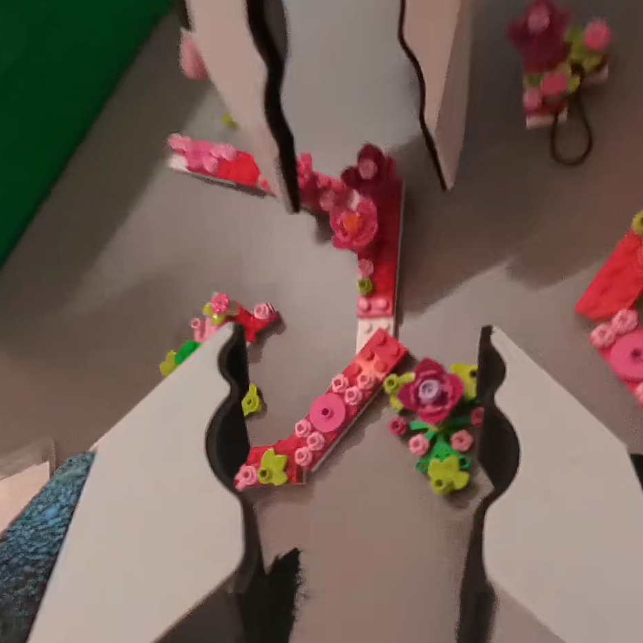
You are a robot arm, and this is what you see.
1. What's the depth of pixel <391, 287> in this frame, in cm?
23.1 centimeters.
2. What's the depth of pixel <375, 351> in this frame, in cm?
22.2 centimeters.
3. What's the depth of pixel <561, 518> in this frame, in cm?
7.4 centimeters.
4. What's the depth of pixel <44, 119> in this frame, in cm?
34.4 centimeters.
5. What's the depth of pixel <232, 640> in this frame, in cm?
6.9 centimeters.
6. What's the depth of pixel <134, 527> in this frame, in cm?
7.7 centimeters.
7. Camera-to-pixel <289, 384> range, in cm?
24.4 centimeters.
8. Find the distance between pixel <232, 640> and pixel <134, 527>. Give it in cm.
2.1 centimeters.
